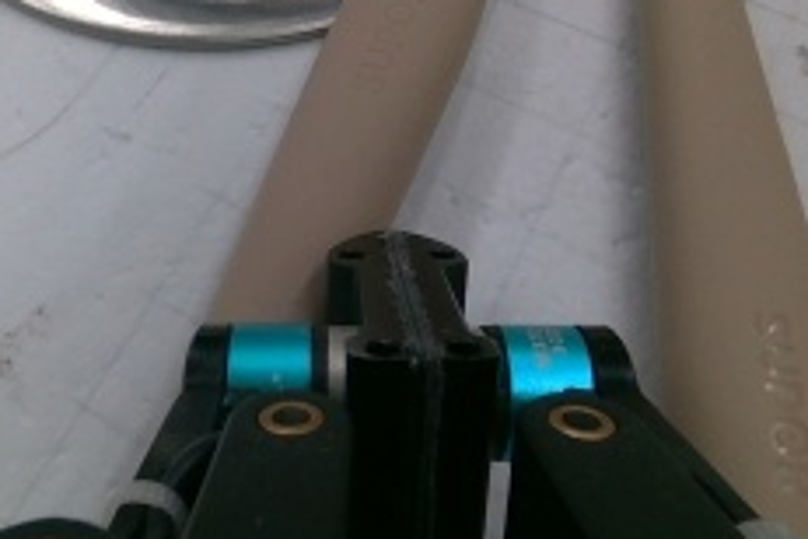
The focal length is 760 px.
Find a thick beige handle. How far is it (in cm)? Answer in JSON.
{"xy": [400, 40], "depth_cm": 10.8}
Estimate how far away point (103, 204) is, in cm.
12.8
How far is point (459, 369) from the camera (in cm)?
7.0
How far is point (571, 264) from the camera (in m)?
0.121
